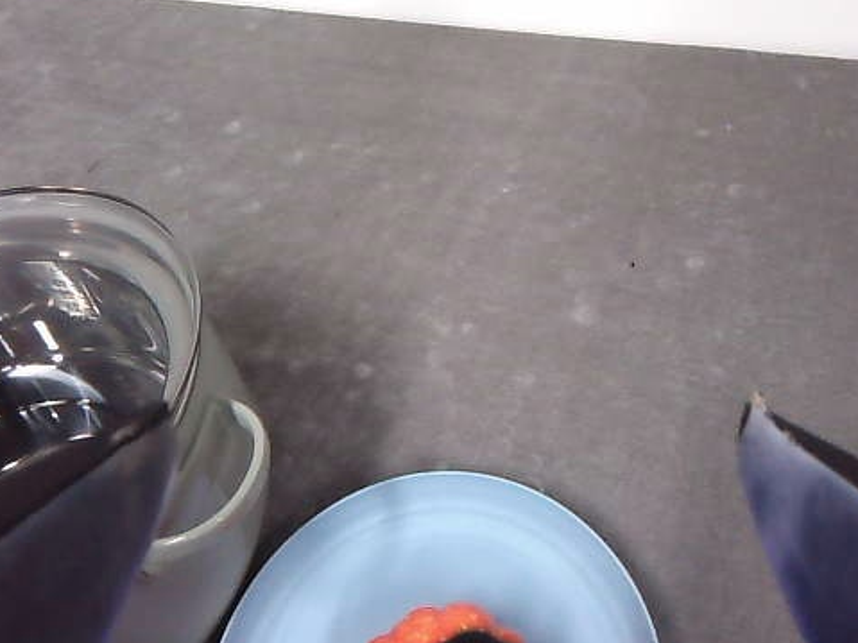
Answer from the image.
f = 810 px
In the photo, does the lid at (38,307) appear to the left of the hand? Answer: yes
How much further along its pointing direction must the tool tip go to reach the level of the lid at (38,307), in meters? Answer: The lid at (38,307): 0.283 meters.
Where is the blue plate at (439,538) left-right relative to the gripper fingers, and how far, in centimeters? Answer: 1.0 centimeters left.
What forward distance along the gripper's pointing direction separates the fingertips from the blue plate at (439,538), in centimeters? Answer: Close to 22.6 centimeters.
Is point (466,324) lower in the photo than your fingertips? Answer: No.
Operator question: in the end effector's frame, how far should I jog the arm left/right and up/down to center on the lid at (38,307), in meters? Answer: It's 0.225 meters left and 0.104 meters down in the gripper's frame.
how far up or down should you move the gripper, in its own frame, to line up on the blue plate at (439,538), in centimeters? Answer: Move 21.1 centimeters down.
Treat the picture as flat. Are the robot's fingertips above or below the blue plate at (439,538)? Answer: The robot's fingertips appear above the blue plate at (439,538) in the picture.
